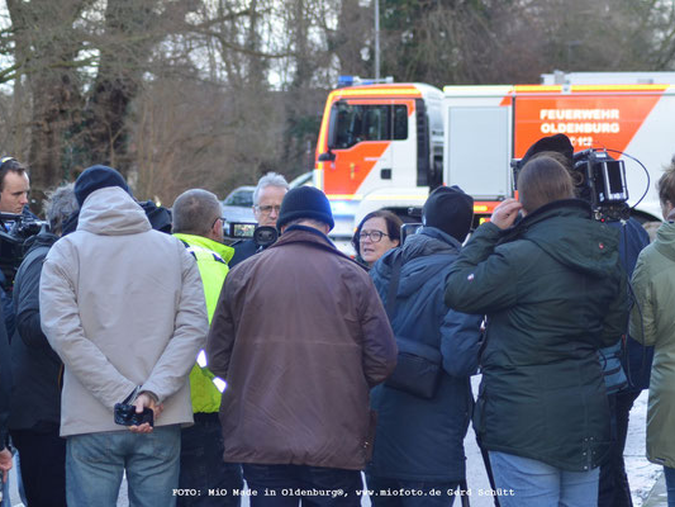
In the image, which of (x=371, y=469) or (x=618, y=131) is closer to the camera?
(x=371, y=469)

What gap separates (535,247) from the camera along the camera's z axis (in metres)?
7.25

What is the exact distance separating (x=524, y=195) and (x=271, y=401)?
132cm

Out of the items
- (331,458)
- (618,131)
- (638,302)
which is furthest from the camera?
(618,131)

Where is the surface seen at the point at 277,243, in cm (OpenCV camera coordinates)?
(-23, -4, 751)

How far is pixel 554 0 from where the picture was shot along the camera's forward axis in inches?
2563

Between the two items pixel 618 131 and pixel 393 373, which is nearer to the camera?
pixel 393 373

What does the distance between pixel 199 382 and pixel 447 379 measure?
3.70 feet

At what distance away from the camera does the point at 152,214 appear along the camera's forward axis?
9753mm

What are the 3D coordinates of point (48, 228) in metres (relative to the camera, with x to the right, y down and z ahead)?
(-1.41, -0.12, 9.36)

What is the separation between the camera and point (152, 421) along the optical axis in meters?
7.30

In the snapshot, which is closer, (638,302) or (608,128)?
(638,302)

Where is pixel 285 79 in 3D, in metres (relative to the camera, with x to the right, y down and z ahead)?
(-1.69, -5.66, 62.41)

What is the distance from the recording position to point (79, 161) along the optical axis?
1503 inches

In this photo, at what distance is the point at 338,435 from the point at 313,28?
3726 centimetres

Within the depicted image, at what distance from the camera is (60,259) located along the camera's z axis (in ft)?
24.2

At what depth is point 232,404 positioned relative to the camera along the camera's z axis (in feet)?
24.1

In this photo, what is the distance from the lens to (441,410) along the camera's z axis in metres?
8.05

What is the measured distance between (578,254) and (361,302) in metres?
0.84

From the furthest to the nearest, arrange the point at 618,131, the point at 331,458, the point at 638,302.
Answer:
the point at 618,131 → the point at 638,302 → the point at 331,458

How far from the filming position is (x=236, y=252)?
10.5m

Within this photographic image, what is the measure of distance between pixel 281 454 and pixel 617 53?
6120cm

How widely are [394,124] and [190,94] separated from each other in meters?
11.0
